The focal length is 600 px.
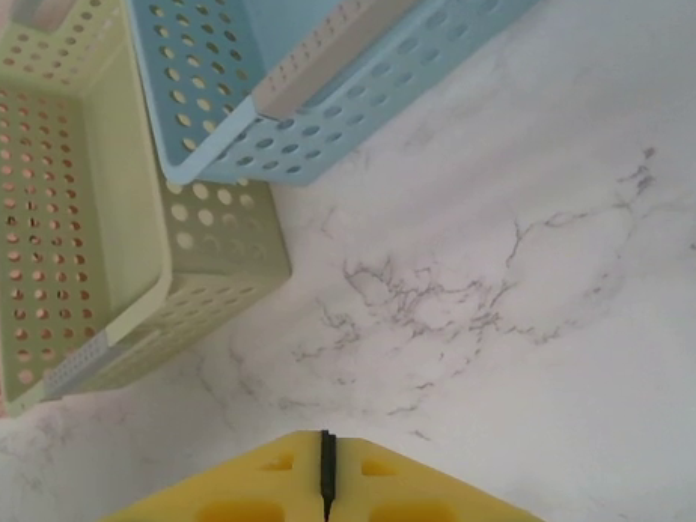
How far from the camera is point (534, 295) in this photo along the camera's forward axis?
0.759 feet

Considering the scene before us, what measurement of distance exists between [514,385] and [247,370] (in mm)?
163

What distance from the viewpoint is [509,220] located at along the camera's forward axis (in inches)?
9.44

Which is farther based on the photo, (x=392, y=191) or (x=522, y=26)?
(x=392, y=191)

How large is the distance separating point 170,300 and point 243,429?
0.348 ft

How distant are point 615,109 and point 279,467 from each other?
190 mm

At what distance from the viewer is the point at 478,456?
0.24 meters

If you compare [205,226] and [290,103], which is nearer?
[290,103]

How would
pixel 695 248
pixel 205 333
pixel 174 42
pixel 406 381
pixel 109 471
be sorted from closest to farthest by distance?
pixel 695 248
pixel 406 381
pixel 174 42
pixel 205 333
pixel 109 471

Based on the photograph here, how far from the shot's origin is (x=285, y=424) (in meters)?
0.32

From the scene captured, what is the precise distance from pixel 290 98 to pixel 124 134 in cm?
29.1

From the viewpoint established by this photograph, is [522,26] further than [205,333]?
No

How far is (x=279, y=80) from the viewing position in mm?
211

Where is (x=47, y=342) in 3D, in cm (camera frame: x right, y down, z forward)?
(-20.8, 5.6, 40.4)

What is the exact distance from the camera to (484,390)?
0.24 meters

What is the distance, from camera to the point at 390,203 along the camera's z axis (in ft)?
0.92

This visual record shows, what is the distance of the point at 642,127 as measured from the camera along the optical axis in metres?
0.21

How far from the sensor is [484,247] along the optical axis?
24.7cm

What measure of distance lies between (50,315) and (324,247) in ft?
0.75

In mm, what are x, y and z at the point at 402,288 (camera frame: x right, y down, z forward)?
(25, 12, 273)

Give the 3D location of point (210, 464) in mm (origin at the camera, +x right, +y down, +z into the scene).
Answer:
(-83, 123, 360)

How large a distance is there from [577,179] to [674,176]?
32mm

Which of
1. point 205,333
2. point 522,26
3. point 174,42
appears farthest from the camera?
point 205,333
